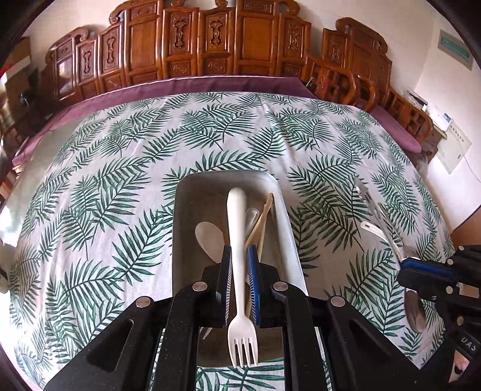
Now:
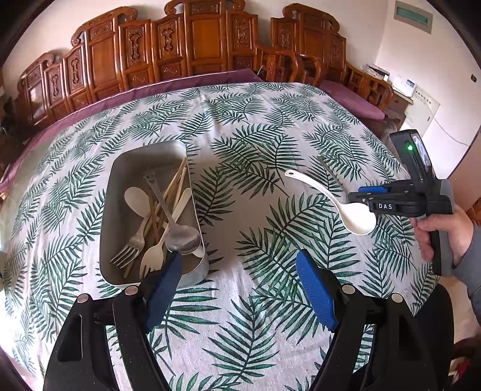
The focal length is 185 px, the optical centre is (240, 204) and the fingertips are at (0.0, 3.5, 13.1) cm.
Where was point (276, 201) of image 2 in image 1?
[354, 257]
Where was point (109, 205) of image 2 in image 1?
[175, 240]
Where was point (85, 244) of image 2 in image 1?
[128, 283]
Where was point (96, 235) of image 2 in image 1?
[145, 274]
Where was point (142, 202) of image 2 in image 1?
[217, 244]
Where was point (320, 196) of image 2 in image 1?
[387, 252]
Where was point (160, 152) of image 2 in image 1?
[237, 179]
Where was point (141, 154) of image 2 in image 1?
[213, 179]
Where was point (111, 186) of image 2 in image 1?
[175, 214]
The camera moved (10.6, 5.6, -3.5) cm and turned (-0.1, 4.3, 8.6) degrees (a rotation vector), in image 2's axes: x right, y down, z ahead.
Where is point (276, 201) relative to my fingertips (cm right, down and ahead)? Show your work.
Match in image 1: (354, 257)
Lens distortion: too large to triangulate
Depth by eye ≈ 27.3 cm
Right of the camera ≈ 5.5 cm
Down from the camera ≈ -0.4 cm
From the fingertips = (right, down, depth) - fingertips = (5.5, -0.4, 27.3) - (0.0, 3.5, 13.1) = (5.5, -3.9, 14.2) cm
Would closing now pinch that exact spot? no
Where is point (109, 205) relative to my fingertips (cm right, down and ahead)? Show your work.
Match in image 1: (175, 240)
Lens distortion: too large to triangulate
Depth by eye ≈ 20.2 cm
Right of the camera ≈ -17.3 cm
Down from the camera ≈ 0.1 cm
From the fingertips = (right, down, depth) - fingertips = (-17.3, 0.1, 20.2) - (0.0, 3.5, 13.1) = (-17.3, -3.4, 7.1) cm
Would closing now pinch that exact spot? no
